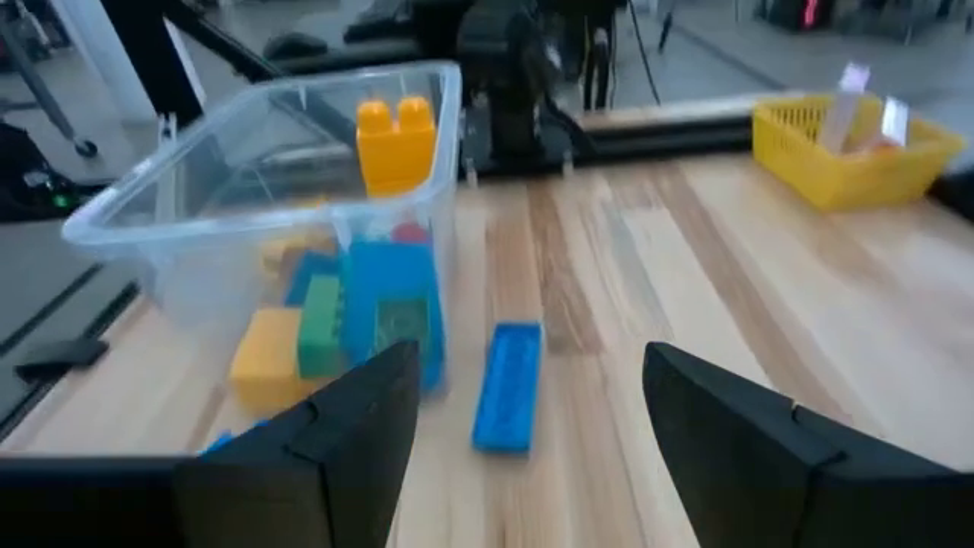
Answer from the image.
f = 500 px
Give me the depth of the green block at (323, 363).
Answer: roughly 29.5 centimeters
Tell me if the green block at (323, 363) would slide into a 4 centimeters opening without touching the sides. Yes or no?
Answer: yes
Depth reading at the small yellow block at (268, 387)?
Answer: roughly 30.6 centimeters
